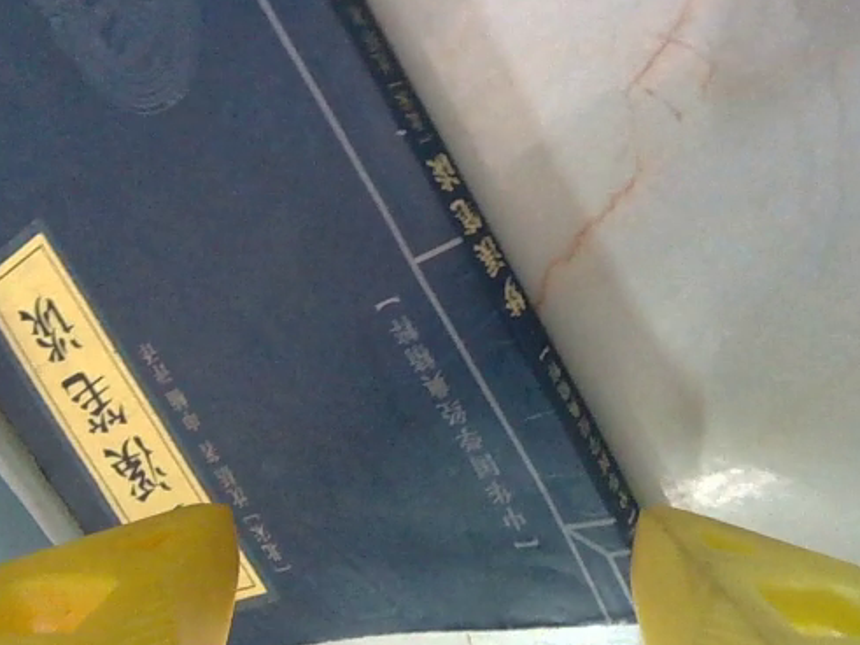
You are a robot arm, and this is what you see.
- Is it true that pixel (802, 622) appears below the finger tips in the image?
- yes
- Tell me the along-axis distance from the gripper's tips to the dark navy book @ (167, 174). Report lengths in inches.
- 1.7 in
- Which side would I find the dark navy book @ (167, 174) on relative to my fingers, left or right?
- left
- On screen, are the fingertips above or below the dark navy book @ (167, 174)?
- below
